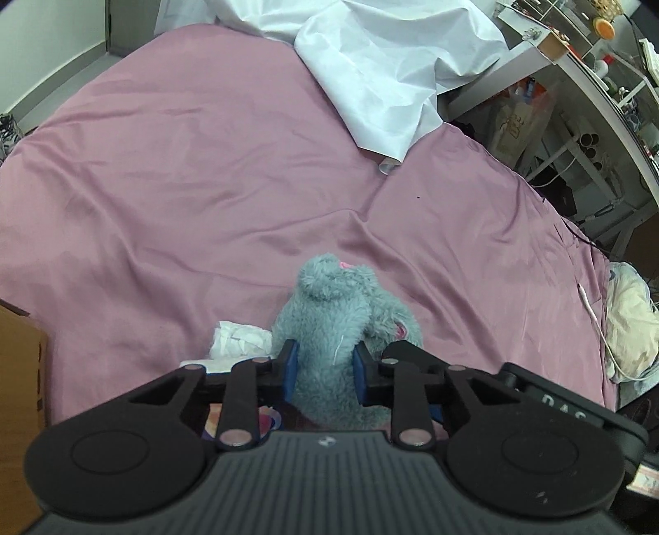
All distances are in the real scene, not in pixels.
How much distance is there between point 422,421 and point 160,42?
47.9 cm

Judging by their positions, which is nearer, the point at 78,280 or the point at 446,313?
the point at 78,280

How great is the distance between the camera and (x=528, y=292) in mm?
291

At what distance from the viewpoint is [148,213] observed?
0.192m

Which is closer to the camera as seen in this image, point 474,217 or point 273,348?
point 273,348

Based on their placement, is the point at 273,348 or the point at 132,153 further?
the point at 132,153

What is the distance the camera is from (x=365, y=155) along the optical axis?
0.286 meters

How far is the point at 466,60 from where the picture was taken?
367mm

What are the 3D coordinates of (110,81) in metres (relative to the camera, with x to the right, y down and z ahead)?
(-0.244, -0.219, 0.228)

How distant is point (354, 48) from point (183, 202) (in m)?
0.355

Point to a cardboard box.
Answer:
[21, 371]

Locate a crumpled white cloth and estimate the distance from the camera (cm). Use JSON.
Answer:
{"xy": [239, 342], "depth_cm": 15.6}

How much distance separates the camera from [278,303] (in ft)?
0.654

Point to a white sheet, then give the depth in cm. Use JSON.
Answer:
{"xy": [391, 62], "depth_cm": 39.5}

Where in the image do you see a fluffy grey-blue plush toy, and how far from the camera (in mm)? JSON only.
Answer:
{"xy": [330, 313], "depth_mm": 144}

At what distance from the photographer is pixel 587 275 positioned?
0.368 m

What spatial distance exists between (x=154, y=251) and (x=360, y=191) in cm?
17.6

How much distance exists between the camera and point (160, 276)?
173 millimetres

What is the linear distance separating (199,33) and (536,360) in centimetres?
58.3

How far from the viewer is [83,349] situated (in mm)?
146

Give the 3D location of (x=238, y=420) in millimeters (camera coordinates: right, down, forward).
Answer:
(-21, 35, 66)

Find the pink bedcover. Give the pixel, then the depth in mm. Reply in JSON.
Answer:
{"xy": [185, 165], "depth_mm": 220}
